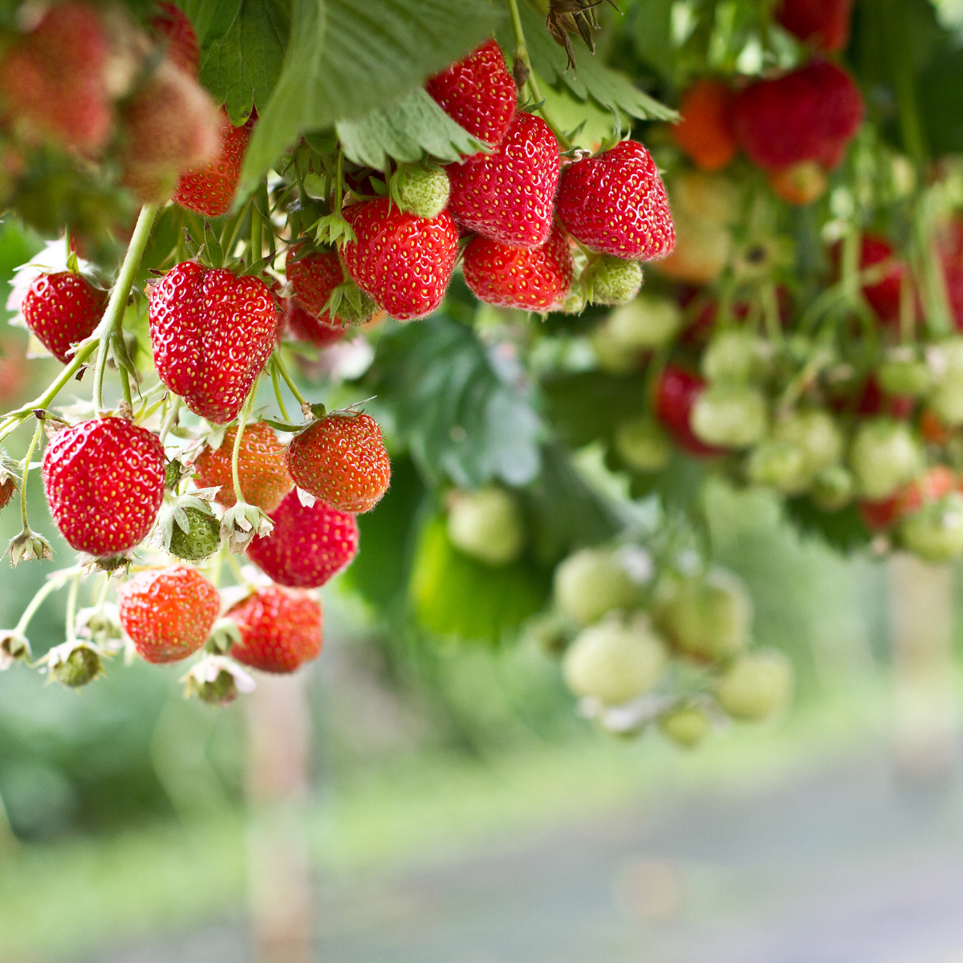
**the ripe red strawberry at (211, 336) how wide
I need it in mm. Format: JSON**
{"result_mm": 31}

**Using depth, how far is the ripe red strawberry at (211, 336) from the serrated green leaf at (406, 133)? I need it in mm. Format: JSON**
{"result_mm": 68}

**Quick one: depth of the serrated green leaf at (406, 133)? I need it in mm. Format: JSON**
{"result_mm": 386}

